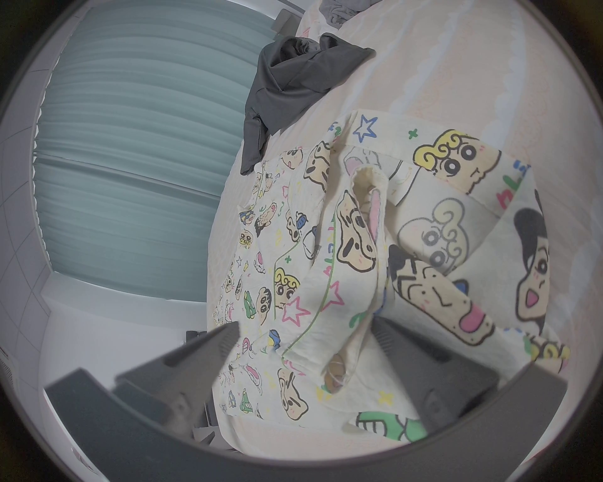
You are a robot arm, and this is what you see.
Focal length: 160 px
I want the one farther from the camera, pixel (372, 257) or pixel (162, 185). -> Pixel (162, 185).
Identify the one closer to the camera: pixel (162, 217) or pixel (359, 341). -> Pixel (359, 341).
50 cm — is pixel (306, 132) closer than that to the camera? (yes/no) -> Yes.
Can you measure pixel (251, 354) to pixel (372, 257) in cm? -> About 22.8 cm.
